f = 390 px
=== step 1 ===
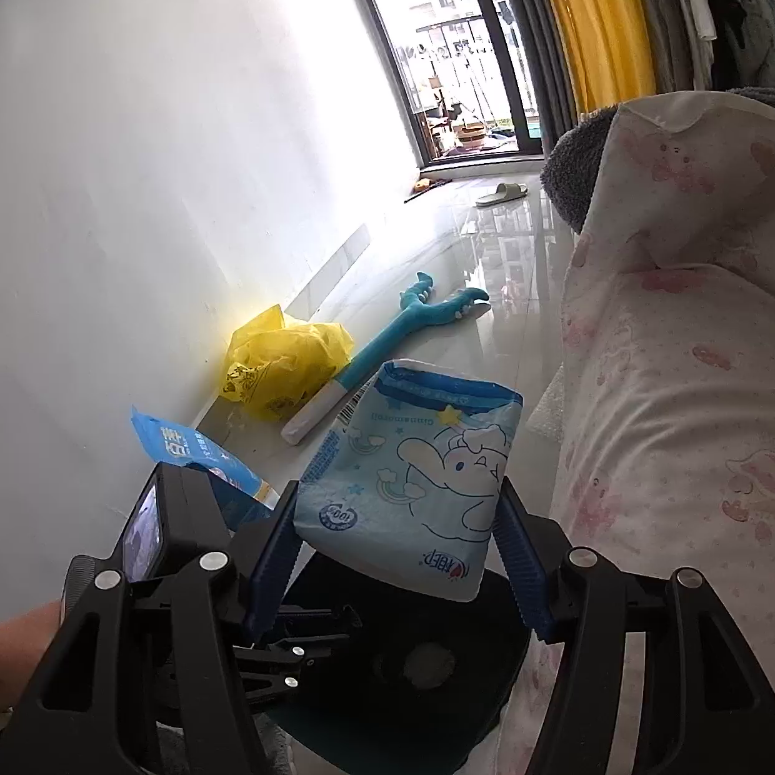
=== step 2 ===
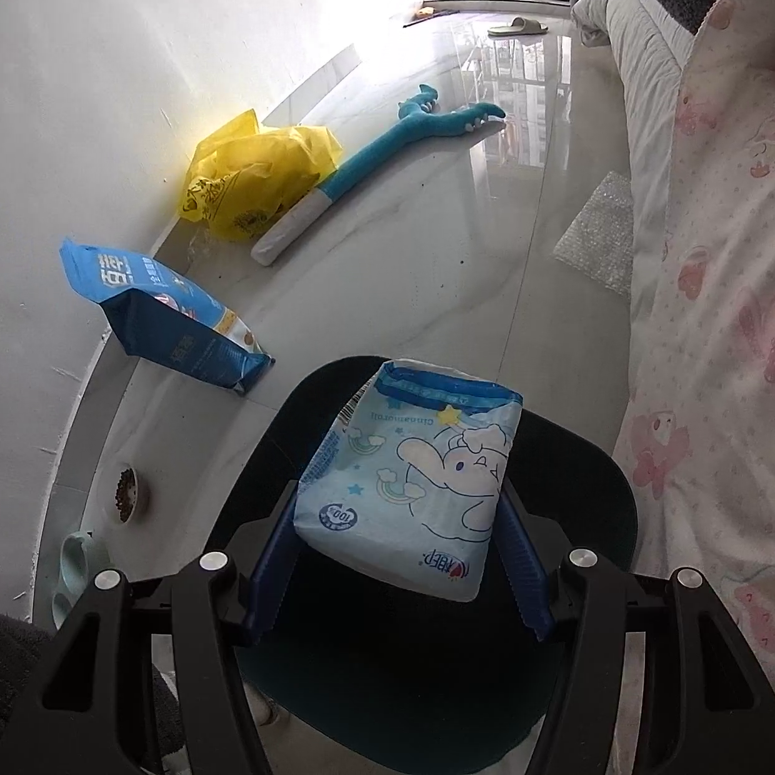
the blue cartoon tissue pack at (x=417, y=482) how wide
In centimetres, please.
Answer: about 5.8 cm
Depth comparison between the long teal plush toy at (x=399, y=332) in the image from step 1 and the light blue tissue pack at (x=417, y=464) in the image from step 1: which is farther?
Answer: the long teal plush toy
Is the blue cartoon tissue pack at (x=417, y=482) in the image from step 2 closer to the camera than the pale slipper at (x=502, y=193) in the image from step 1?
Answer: yes
